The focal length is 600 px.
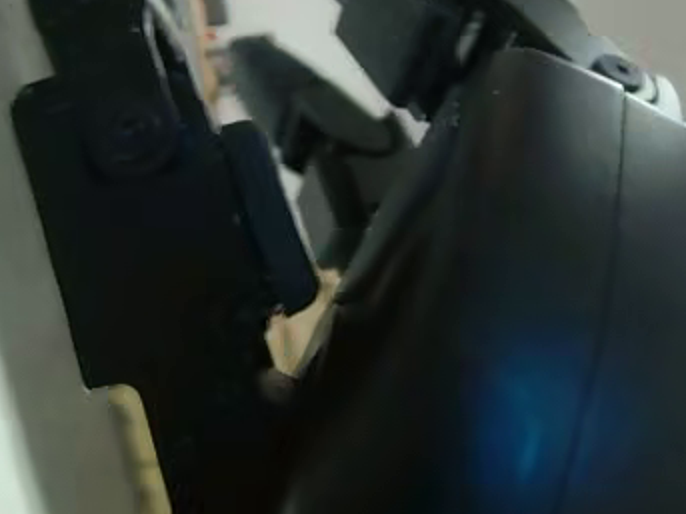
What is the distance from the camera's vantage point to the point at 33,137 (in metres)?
0.071

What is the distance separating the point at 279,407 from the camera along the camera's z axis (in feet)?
0.238

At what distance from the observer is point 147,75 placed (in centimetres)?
7.2

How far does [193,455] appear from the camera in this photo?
71 mm

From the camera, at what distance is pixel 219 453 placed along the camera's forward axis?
0.071 meters

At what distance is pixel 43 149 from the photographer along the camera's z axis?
71mm

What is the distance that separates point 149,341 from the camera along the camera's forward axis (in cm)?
7.1

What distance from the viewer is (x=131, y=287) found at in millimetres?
72

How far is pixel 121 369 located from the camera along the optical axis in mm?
71

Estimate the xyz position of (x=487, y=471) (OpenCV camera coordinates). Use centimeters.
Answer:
(1.3, 1.9, 5.7)
